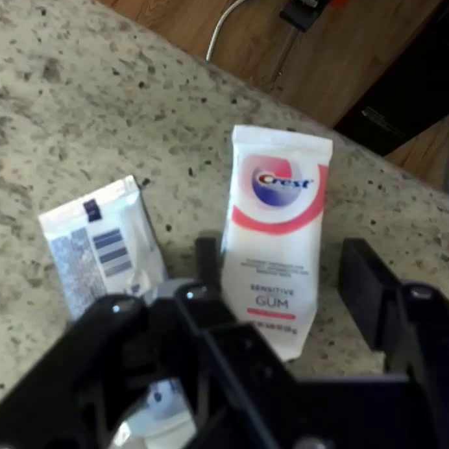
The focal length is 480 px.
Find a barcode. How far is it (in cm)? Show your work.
Location: (111, 248)
Edges: (105, 233), (119, 272)
Apparent size = √((119 - 105)² + (272 - 233)²) = 41 px
Physical size ≈ 1.5 cm
Distance from the camera = focal length · physical size / apparent size = 480 · 1.5 / 41 = 17.6 cm
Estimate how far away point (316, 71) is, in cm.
104.9
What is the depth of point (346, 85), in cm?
104.5
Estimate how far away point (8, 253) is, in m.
0.171
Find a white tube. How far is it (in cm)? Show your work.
Location: (281, 157)
Edges: (223, 238), (319, 247)
Apparent size = √((319 - 223)² + (247 - 238)²) = 96 px
Physical size ≈ 3.4 cm
Distance from the camera = focal length · physical size / apparent size = 480 · 3.4 / 96 = 17.0 cm
